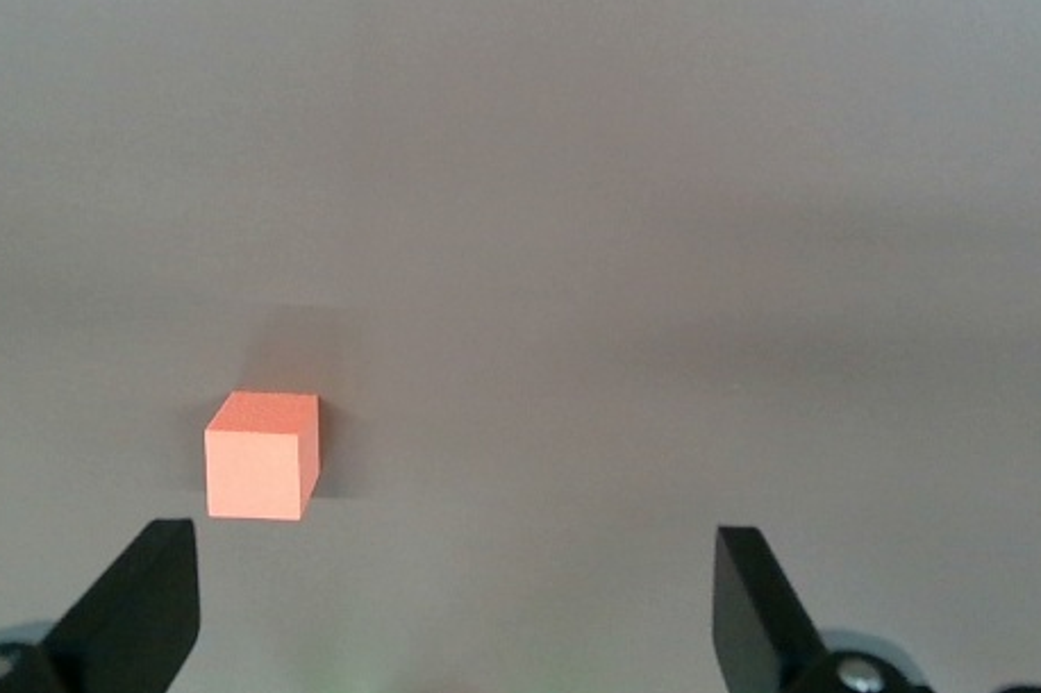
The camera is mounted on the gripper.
**Question:** How far off is the orange block at pixel (260, 439) from whoever took this picture?
**Answer:** About 55.9 centimetres

**Question:** Jaw opening for the orange block at pixel (260, 439)?
**Answer:** About 7.3 centimetres

